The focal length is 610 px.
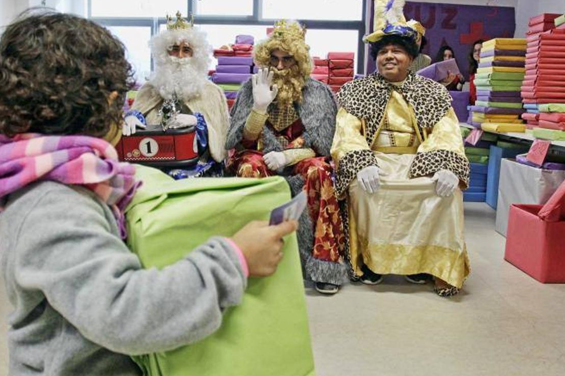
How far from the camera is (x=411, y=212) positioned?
9.98 ft

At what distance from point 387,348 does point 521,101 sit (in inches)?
117

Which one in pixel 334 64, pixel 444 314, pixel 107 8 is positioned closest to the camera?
pixel 444 314

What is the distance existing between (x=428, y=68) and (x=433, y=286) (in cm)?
304

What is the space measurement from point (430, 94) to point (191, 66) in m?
1.40

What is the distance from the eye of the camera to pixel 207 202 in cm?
87

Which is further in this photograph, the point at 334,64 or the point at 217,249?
the point at 334,64

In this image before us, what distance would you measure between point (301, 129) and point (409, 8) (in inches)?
200

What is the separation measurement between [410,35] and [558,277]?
1483mm

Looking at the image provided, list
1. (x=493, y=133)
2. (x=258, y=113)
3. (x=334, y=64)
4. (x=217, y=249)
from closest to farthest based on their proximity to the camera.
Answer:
1. (x=217, y=249)
2. (x=258, y=113)
3. (x=493, y=133)
4. (x=334, y=64)

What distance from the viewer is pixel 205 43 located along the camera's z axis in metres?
3.79

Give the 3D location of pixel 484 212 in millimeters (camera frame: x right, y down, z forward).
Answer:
(1648, 204, 4957)

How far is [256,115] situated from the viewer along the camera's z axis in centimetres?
328

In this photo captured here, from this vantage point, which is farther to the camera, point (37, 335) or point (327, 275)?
point (327, 275)

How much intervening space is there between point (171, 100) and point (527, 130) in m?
2.59

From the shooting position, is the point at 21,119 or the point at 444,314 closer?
the point at 21,119

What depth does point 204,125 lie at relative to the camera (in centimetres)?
346

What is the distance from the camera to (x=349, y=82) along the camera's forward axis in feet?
11.2

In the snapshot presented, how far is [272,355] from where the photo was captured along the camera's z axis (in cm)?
94

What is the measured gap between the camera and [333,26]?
853 centimetres

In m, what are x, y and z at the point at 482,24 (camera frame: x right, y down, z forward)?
(2.64, -2.16, 7.98)

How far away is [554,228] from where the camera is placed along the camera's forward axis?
310 centimetres

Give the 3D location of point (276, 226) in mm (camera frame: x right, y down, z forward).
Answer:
(-8, 56, 891)
